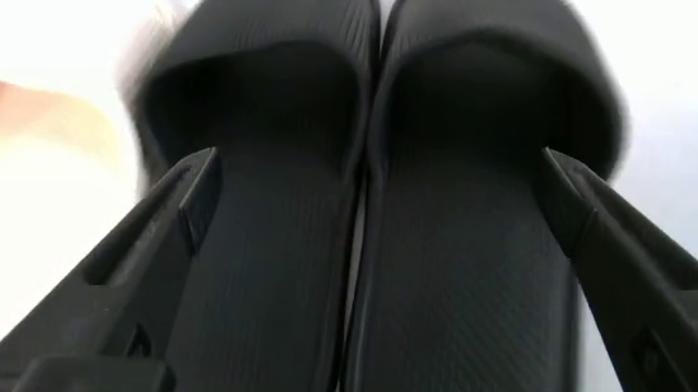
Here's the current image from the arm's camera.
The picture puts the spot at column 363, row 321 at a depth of 211 mm.
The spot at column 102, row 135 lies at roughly 281 mm from the camera.
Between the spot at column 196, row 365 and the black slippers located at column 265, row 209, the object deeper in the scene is the black slippers located at column 265, row 209.
